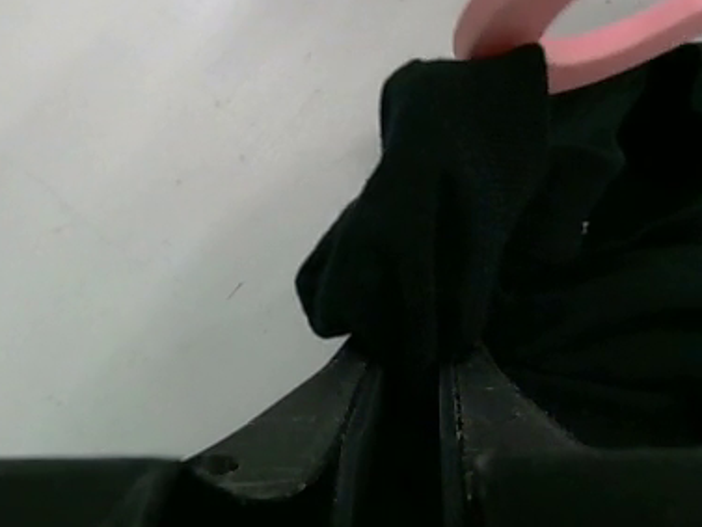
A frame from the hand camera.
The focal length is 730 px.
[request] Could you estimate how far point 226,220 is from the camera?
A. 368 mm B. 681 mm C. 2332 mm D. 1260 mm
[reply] A
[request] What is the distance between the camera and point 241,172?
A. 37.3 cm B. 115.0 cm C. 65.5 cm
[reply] A
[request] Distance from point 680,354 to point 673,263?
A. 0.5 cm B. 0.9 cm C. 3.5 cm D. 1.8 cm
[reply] C
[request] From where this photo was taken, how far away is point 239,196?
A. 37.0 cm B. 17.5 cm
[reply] A
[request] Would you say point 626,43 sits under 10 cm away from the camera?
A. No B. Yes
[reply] A
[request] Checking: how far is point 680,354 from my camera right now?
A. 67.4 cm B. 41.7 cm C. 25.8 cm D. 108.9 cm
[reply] C
